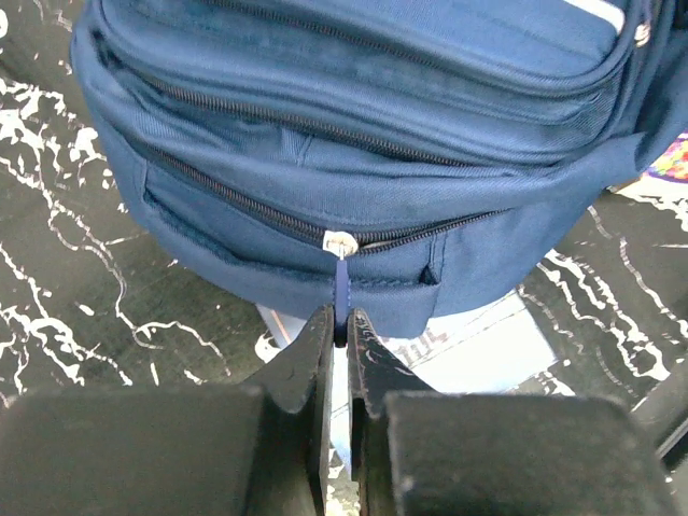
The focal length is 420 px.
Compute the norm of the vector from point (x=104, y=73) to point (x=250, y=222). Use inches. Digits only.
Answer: 2.8
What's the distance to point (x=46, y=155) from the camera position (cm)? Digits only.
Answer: 28.7
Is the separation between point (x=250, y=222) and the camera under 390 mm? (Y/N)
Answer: Y
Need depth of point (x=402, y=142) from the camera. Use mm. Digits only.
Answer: 145
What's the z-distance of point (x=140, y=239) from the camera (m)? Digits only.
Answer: 0.281
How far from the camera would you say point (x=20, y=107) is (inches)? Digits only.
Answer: 11.4
